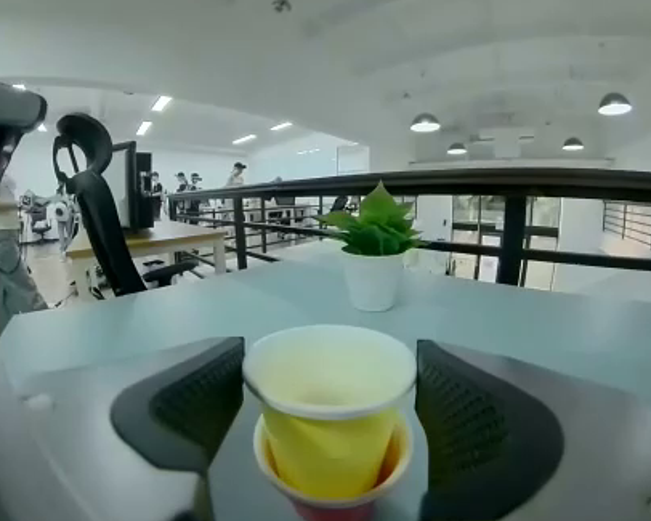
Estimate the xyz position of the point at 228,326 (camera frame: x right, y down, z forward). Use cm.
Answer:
(-15.0, 10.5, 36.5)

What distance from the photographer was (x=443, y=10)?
210.1cm

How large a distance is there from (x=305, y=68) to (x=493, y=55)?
3.420 m

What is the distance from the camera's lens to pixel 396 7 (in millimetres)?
2188

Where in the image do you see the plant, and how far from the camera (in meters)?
(376, 244), 0.376 meters

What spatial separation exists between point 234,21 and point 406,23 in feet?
8.393

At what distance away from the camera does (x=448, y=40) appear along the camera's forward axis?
8.980 ft

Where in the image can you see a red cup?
(334, 505)

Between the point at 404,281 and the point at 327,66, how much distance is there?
486.9cm

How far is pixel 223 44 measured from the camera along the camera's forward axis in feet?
8.128

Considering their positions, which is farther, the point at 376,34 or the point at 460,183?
the point at 376,34

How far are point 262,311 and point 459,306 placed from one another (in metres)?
0.347

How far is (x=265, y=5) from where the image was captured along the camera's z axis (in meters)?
2.173

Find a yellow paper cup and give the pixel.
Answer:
(331, 407)

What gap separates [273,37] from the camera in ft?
9.119

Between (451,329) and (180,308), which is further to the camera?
(180,308)

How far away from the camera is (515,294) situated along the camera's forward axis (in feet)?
1.380

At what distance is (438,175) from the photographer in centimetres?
65.9

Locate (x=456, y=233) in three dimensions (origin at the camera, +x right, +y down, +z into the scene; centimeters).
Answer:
(450.9, -85.2, 770.3)

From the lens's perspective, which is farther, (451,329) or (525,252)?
(525,252)
